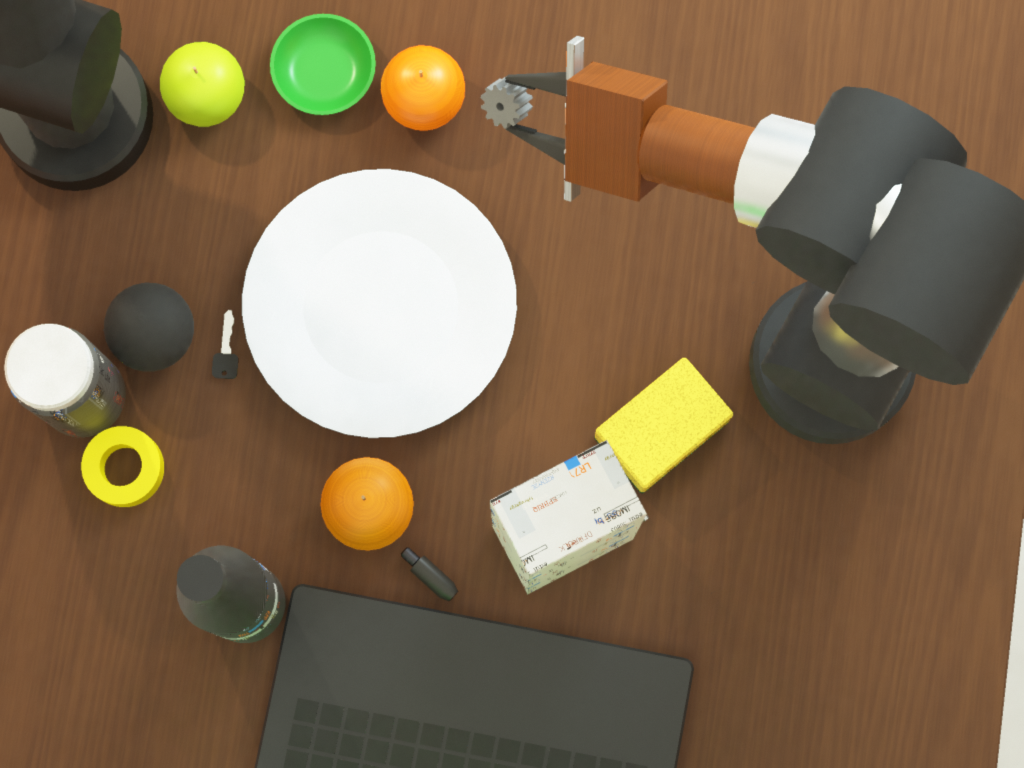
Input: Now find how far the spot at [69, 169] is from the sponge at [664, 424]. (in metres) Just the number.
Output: 0.49
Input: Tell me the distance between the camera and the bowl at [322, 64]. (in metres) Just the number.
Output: 1.65
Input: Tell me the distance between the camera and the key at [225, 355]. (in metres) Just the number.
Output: 1.61
